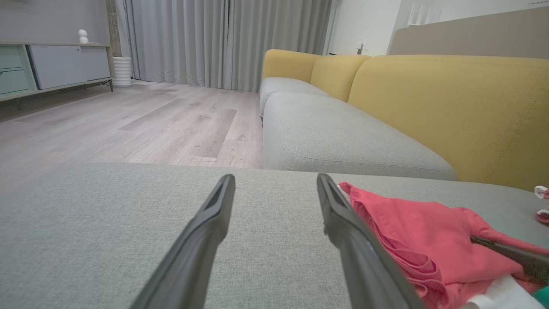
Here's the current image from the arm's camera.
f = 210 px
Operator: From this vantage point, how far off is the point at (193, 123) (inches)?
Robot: 67.2
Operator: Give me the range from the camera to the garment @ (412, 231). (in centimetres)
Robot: 20.2
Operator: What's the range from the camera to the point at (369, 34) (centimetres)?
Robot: 191.1
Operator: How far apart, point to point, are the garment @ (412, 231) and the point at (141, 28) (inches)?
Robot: 159.5
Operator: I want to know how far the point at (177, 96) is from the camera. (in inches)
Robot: 100.6
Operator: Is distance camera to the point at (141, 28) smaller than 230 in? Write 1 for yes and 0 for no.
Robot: 1
